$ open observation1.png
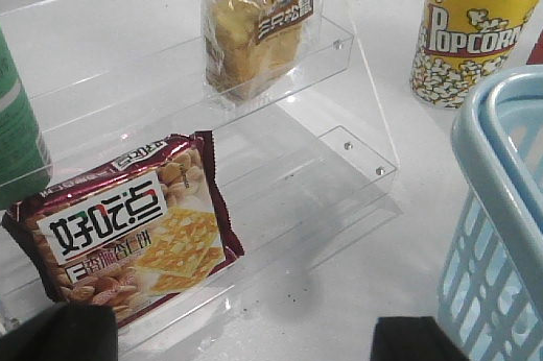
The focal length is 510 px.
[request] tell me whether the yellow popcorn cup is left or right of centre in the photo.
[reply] right
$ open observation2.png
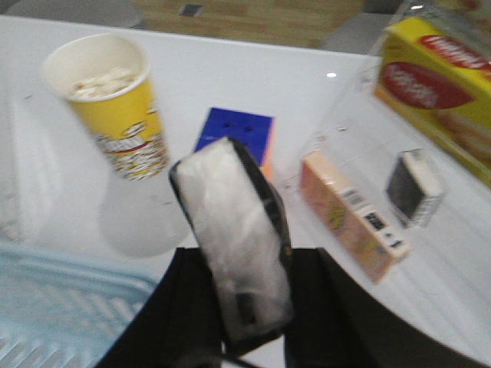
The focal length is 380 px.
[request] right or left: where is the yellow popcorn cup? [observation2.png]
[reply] left
